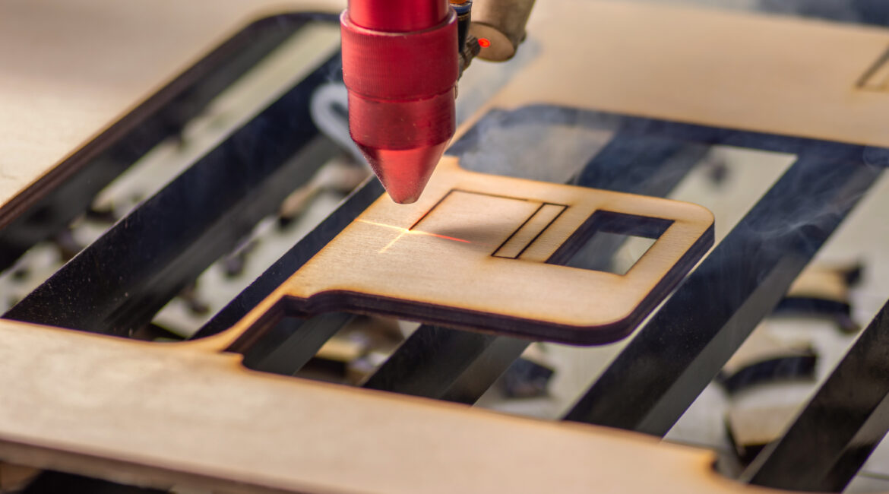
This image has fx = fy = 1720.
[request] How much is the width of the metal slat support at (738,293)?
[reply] 22 mm
